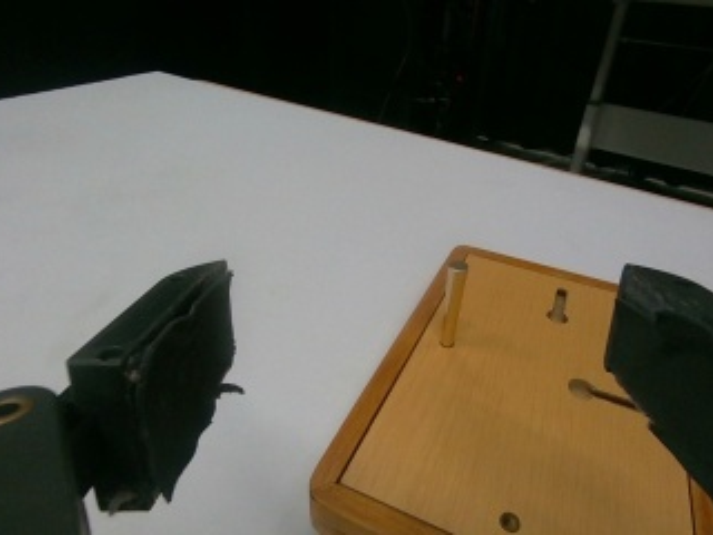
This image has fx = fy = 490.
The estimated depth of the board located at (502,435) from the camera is seventeen centimetres.
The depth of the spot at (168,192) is thirty-seven centimetres.
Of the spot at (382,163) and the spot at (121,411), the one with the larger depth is the spot at (382,163).
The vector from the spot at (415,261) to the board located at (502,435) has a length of fifteen centimetres.
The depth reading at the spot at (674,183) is one hundred seventy-nine centimetres.
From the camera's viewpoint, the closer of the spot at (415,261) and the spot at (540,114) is the spot at (415,261).
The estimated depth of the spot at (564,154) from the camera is one hundred ninety-five centimetres.
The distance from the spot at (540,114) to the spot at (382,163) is one hundred fifty-nine centimetres.
